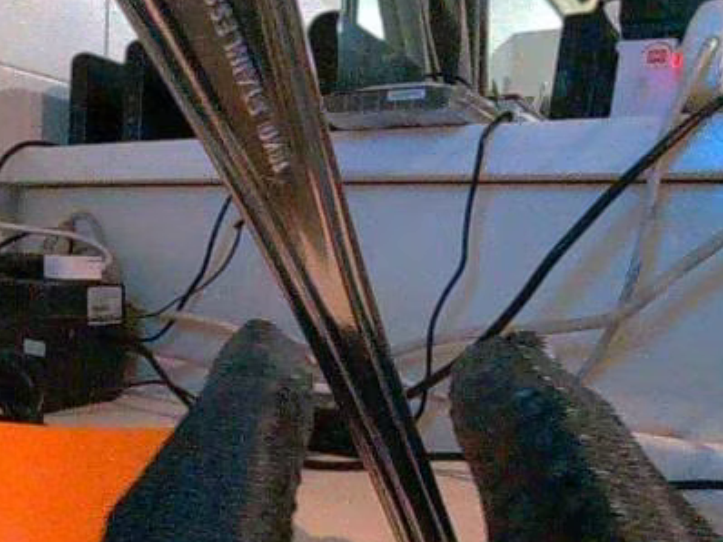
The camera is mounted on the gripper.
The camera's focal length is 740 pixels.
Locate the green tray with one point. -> I don't see any green tray in this image.
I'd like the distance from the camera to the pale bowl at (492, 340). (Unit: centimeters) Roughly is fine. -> I don't see any pale bowl in this image.
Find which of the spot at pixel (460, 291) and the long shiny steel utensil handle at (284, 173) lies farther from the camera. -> The spot at pixel (460, 291).
